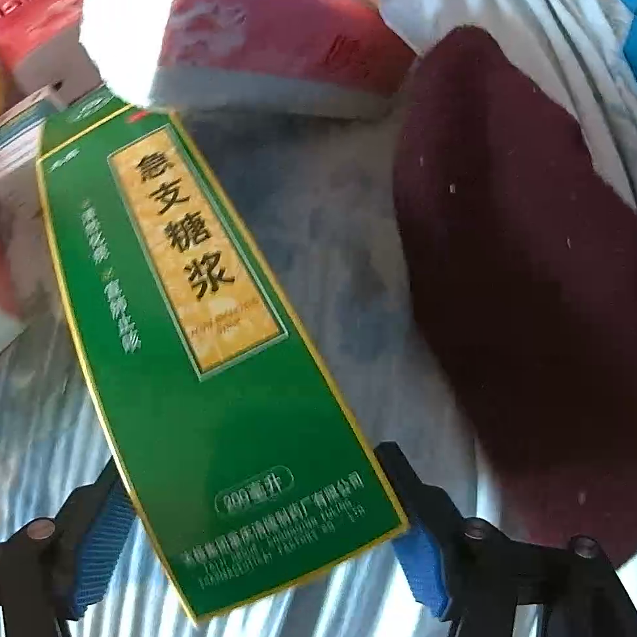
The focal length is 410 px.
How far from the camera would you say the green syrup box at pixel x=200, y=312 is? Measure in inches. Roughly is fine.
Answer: 4 inches
